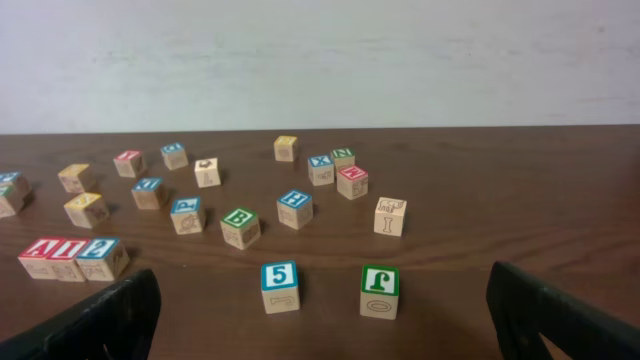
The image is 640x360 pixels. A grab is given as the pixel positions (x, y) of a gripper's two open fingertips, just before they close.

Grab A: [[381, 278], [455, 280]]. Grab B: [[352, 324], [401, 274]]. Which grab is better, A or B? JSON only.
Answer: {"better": "B", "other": "finger_hits_object"}

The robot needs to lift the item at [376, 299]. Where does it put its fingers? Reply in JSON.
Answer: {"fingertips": [[348, 294], [409, 302]]}

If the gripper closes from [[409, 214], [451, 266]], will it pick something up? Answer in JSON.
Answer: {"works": false, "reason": "slips"}

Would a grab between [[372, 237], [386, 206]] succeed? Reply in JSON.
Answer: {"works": true}

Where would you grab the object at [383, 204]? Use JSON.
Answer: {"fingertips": [[367, 218], [413, 228]]}

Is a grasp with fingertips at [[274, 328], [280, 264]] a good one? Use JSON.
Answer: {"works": true}

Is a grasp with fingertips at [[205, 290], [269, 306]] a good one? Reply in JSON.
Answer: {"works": false, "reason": "finger_hits_object"}

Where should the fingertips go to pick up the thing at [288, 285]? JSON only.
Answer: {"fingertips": [[252, 296], [311, 289]]}

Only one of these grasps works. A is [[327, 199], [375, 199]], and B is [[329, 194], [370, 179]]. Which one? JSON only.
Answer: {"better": "B", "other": "slips"}

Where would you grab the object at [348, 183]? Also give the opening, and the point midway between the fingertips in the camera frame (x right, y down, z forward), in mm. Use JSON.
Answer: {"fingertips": [[329, 187], [374, 188]], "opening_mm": 59, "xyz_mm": [46, 12, 428]}

